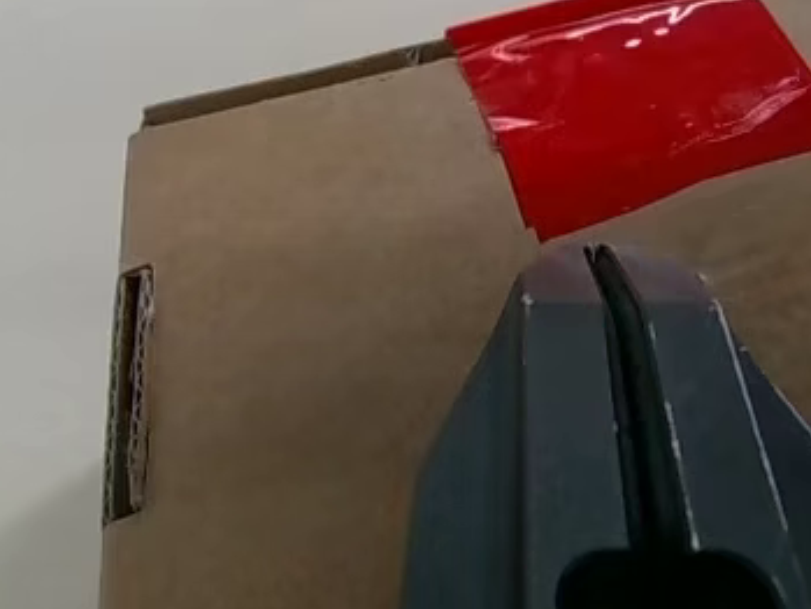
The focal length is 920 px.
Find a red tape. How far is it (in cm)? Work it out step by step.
Pixel: (644, 103)
Edges: (490, 137), (791, 41)
Size in the image = √((791 - 490)² + (137 - 41)²) = 316 px
Physical size ≈ 4.8 cm
Distance = focal length · physical size / size in the image = 920 · 4.8 / 316 = 14.0 cm
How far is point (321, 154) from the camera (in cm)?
13.3
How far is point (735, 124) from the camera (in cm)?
12.6
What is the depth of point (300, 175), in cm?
13.1
